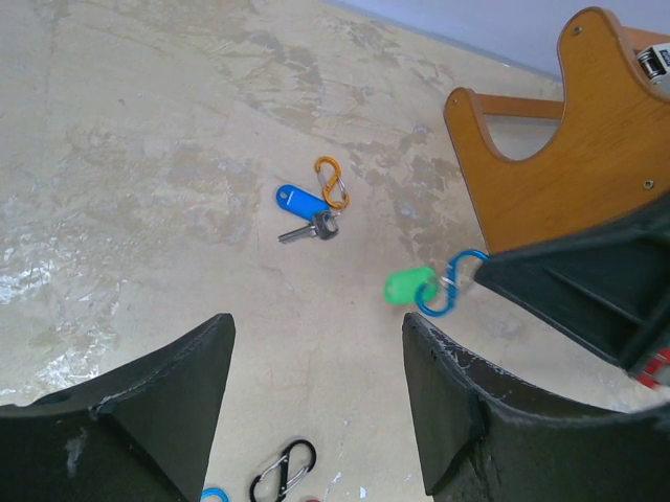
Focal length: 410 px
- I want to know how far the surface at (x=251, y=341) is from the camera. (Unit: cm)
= 29.3
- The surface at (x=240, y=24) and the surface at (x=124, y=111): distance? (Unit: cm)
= 15.0
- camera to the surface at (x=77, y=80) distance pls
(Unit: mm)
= 313
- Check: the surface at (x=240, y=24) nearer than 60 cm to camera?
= Yes.
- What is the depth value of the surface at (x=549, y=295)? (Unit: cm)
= 20.8
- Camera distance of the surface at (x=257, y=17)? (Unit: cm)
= 40.0
